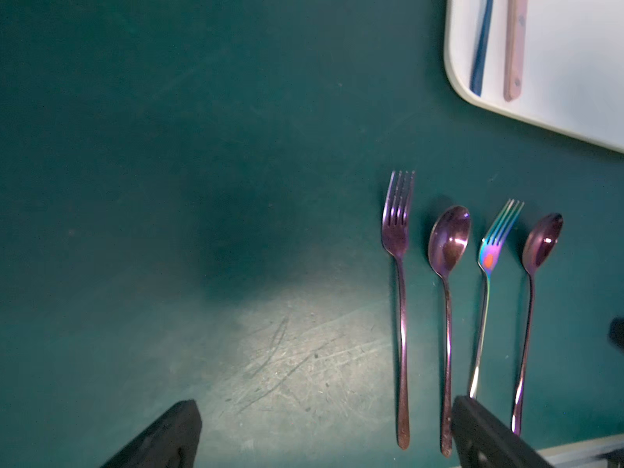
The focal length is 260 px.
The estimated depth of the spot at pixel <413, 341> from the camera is 8.5 in.
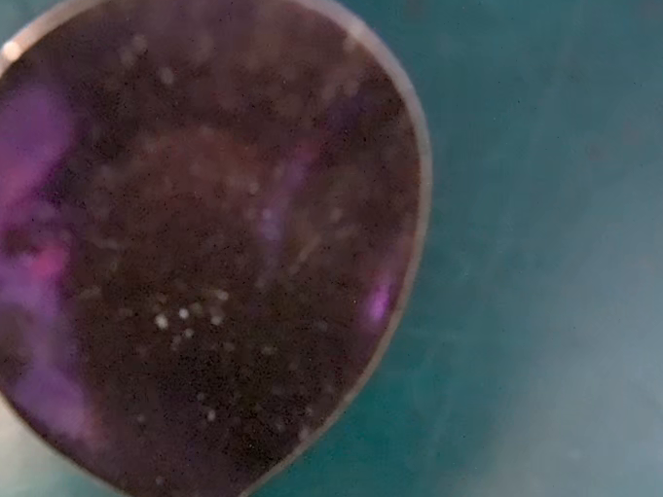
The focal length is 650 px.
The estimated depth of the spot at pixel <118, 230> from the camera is 2.4 in.
